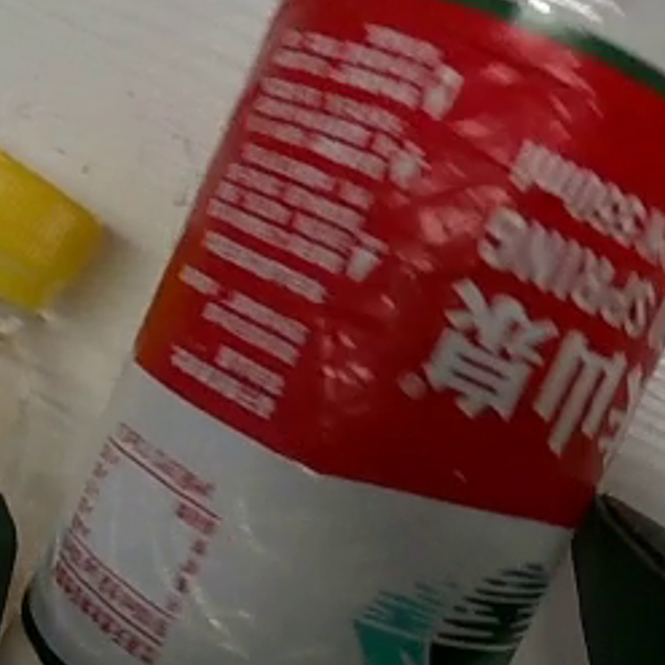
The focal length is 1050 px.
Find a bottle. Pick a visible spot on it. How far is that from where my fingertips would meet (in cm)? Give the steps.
Where the fingertips would meet: at (291, 522), depth ≈ 14.9 cm
Bottle: at (534, 41), depth ≈ 10.9 cm
Forward = object depth − fingertip depth = 10.9 − 14.9 = -4.0 cm
Right of the fingertips ≈ 2.7 cm
Down from the fingertips ≈ -5.4 cm
Distance = √(forward² + right² + down²) = √((-4.0)² + 2.7² + (-5.4)²) = 7.2 cm
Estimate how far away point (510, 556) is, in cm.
12.3
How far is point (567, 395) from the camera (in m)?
0.118
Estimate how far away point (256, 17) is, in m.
0.171
